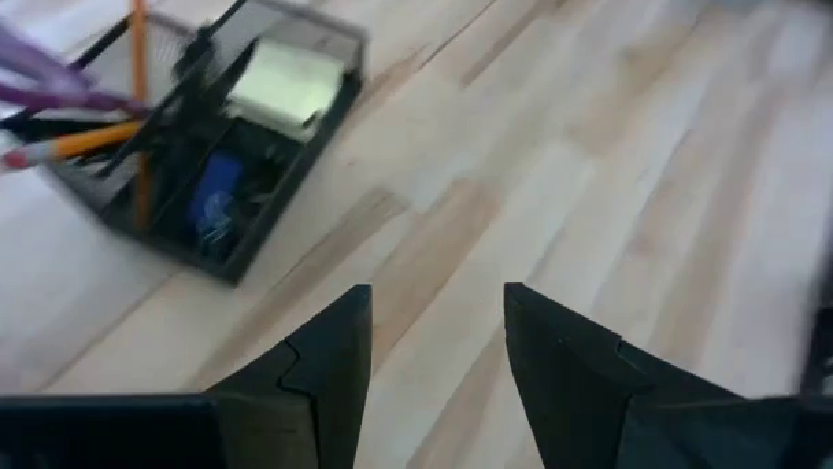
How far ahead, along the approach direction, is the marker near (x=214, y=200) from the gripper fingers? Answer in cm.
17.2 centimeters
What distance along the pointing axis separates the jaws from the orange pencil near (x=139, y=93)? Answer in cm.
16.6 centimeters
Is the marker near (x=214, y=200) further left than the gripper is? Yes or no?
yes
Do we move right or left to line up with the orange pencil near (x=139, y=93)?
left
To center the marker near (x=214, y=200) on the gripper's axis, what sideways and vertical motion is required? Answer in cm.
12.8 centimeters left and 2.6 centimeters down
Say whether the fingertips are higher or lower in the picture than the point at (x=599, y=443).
higher
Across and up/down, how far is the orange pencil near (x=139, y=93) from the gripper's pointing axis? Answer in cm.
16.0 centimeters left and 4.0 centimeters up
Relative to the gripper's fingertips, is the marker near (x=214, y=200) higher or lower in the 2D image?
higher
